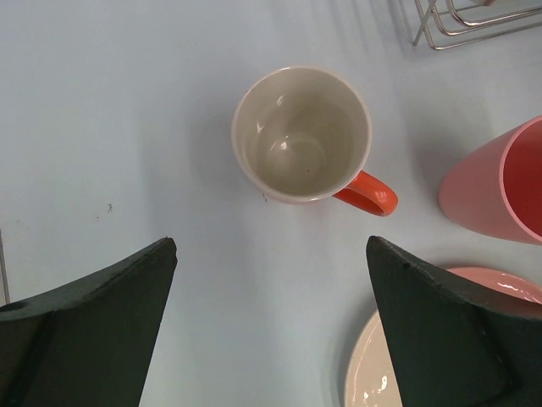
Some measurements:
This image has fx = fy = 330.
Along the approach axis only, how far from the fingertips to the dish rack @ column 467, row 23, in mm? Around 229 mm.
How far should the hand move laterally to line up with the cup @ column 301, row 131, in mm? Right 26 mm.
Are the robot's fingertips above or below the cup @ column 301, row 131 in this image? Below.
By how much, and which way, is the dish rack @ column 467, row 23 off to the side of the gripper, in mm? Right 175 mm.
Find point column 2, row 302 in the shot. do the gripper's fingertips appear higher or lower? Higher.
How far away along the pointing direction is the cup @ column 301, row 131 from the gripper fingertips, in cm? Around 14.6 cm.
